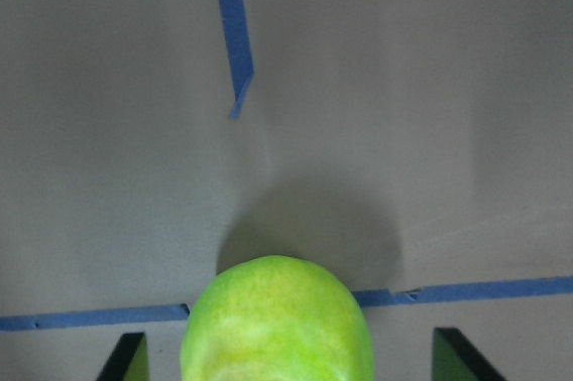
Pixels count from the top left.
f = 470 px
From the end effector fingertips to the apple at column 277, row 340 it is 0.7 inches.
